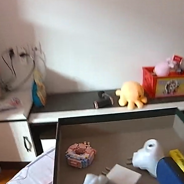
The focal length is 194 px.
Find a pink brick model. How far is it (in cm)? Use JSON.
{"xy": [80, 154], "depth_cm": 35.3}
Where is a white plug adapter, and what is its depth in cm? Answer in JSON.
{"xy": [148, 158], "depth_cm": 29.8}
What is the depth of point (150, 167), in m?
0.300
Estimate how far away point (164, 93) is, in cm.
124.7
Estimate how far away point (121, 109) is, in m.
1.151
